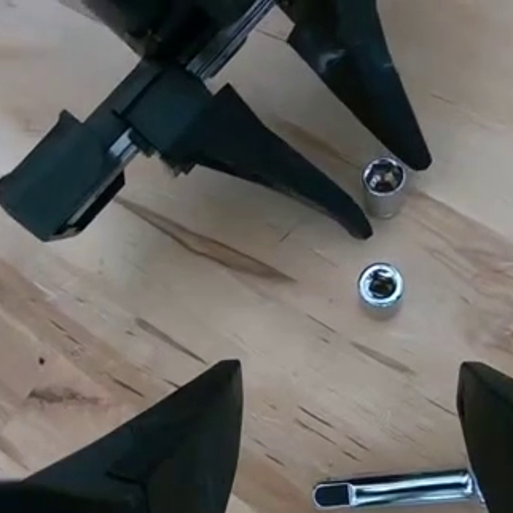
Sliding the camera sideways to get the silver shaft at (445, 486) out of the shot quickest, which way should it move, right or left? -> left
If this image were split down the middle into two tiles, which tile would hold the silver shaft, left or right? -> right
